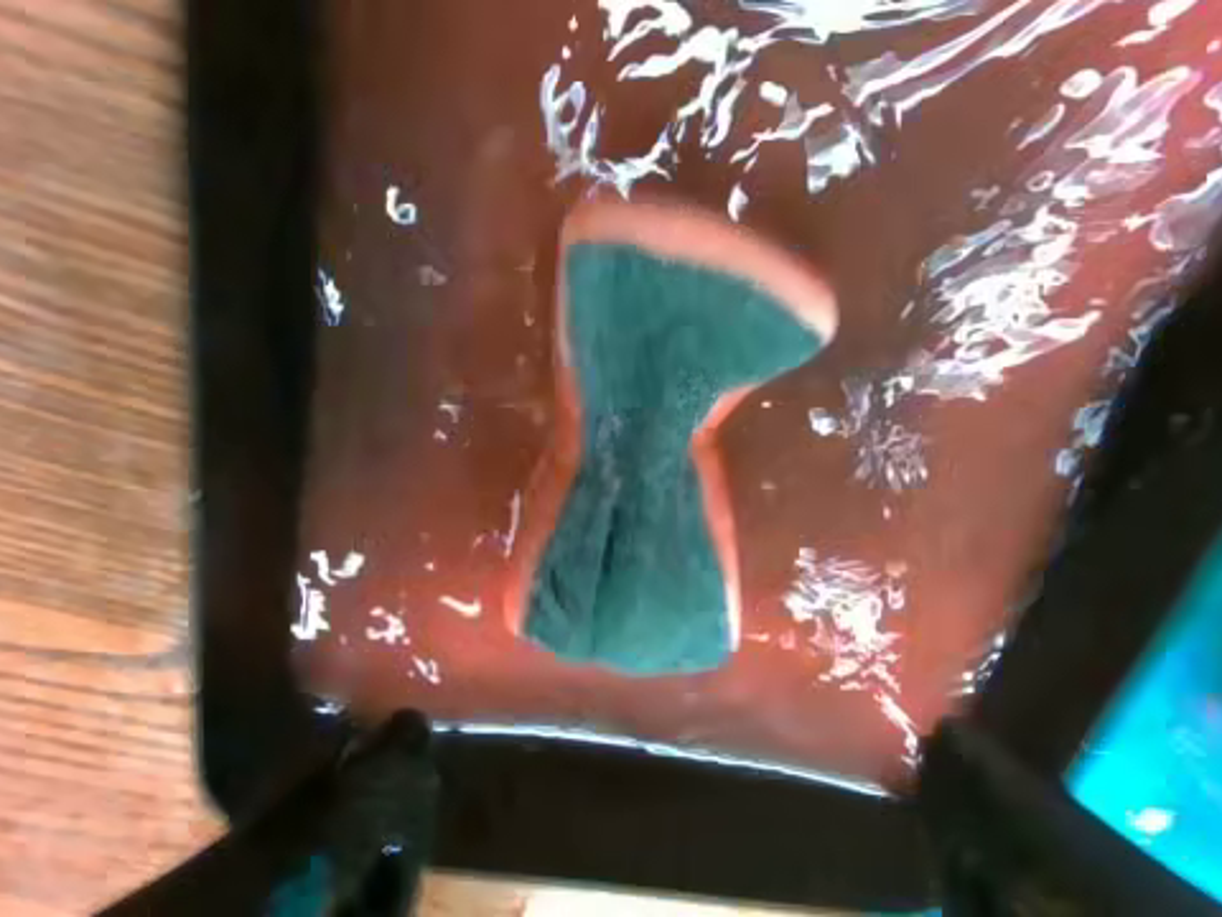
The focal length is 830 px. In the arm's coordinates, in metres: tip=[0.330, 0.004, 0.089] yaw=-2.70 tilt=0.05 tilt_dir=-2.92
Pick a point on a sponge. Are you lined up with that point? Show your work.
Sponge: pixel (696, 314)
Where the gripper would land: (660, 477)
Error right in the image ≈ 0.006 m
Error up in the image ≈ 0.033 m
Image right, in the arm's axes = (cos(yaw), sin(yaw)) = (cos(-2.70), sin(-2.70)) = (-0.904, -0.427)
Image up, in the arm's axes = (-sin(yaw), cos(yaw)) = (0.427, -0.904)
Move = error right · image right + error up · image up = 0.006 · (-0.904, -0.427) + 0.033 · (0.427, -0.904) = (0.009, -0.032) m
Target = tip + move = (0.330, 0.004) + (0.009, -0.032) = (0.339, -0.028) m
Distance to move = √(0.009² + (-0.032)²) = 0.033 m
Lined up (within 0.02 m)? 0.033 ≥ 0.02, so no
